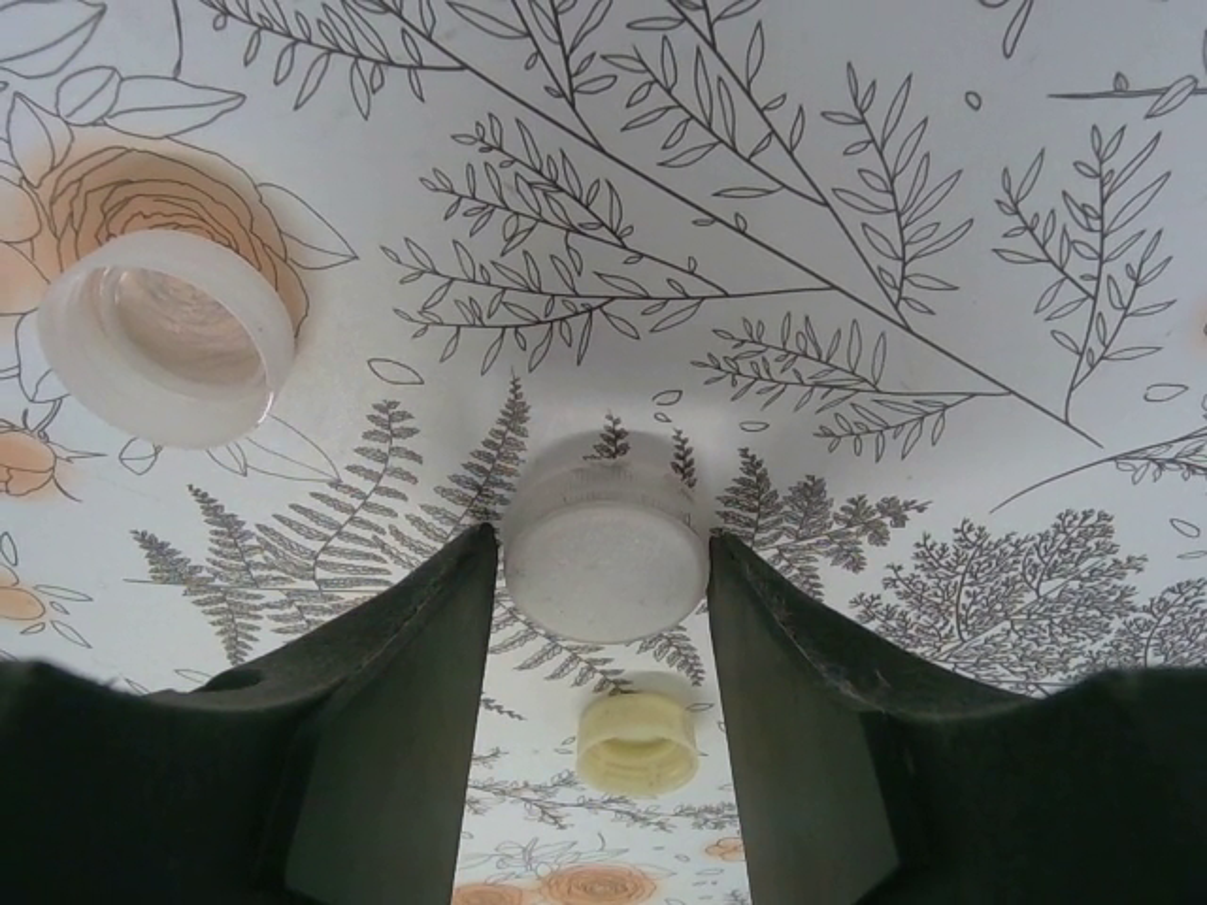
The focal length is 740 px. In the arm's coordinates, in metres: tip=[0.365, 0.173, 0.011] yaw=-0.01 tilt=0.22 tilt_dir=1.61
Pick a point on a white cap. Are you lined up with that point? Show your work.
White cap: pixel (608, 553)
Where the gripper would land: (598, 544)
Offset right in the picture ~ 0.002 m
Offset up in the picture ~ 0.008 m
Picture right, in the arm's axes = (cos(yaw), sin(yaw)) = (cos(-0.01), sin(-0.01)) = (1.000, -0.010)
Picture up, in the arm's axes = (-sin(yaw), cos(yaw)) = (0.010, 1.000)
Move = offset right * picture right + offset up * picture up = 0.002 * (1.000, -0.010) + 0.008 * (0.010, 1.000) = (0.002, 0.008) m
New position = tip + move = (0.365, 0.173) + (0.002, 0.008) = (0.367, 0.181) m
Distance to move = sqrt(0.002**2 + 0.008**2) = 0.008 m
Lined up (within 0.02 m)? 0.008 < 0.02, so yes
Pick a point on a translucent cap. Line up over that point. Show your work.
Translucent cap: pixel (166, 336)
Where the gripper would land: (598, 544)
Offset right in the picture ~ -0.070 m
Offset up in the picture ~ 0.047 m
Picture right, in the arm's axes = (cos(yaw), sin(yaw)) = (cos(-0.01), sin(-0.01)) = (1.000, -0.010)
Picture up, in the arm's axes = (-sin(yaw), cos(yaw)) = (0.010, 1.000)
Move = offset right * picture right + offset up * picture up = -0.070 * (1.000, -0.010) + 0.047 * (0.010, 1.000) = (-0.070, 0.048) m
New position = tip + move = (0.365, 0.173) + (-0.070, 0.048) = (0.295, 0.221) m
Distance to move = sqrt((-0.070)**2 + 0.048**2) = 0.085 m
Lined up before the move (within 0.02 m)? 0.085 >= 0.02, so no
